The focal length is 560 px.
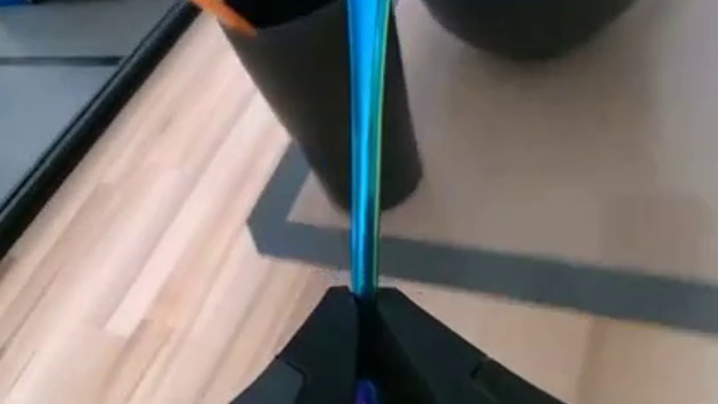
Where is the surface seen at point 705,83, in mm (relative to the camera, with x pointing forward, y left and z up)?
(323, -190, 65)

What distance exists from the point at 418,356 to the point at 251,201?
294 mm

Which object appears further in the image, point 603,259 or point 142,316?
point 142,316

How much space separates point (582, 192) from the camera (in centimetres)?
29.7

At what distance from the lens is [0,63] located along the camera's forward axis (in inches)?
115.78

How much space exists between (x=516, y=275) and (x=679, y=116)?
5.11 inches

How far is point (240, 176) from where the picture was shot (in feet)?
1.237

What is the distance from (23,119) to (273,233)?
2.613 meters

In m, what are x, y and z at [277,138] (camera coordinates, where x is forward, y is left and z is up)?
(0.392, 0.058, 0.044)

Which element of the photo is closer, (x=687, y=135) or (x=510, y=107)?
(x=687, y=135)

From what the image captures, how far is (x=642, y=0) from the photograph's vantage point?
0.382 meters

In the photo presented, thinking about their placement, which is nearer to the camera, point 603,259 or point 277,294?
point 603,259

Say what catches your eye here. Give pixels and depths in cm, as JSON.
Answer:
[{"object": "thin blue utensil", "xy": [363, 111], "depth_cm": 10.0}, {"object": "cup", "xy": [330, 69], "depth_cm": 23.8}]

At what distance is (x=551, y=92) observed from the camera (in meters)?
0.350

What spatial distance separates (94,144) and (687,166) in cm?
42.3

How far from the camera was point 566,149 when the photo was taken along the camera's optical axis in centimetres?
31.8

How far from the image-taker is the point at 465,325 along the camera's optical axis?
26.6cm

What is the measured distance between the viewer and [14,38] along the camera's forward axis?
10.204ft
